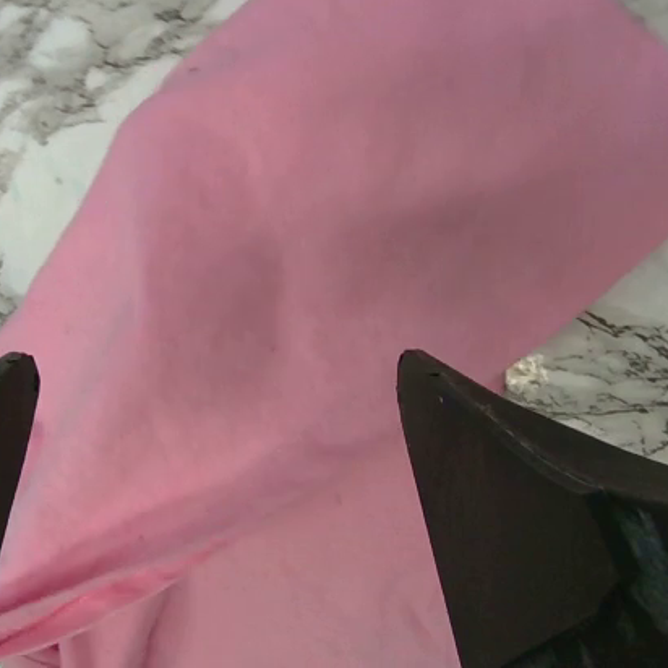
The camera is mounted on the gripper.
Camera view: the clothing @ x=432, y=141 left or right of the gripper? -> right
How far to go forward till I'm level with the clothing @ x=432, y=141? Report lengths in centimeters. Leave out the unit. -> 9.1
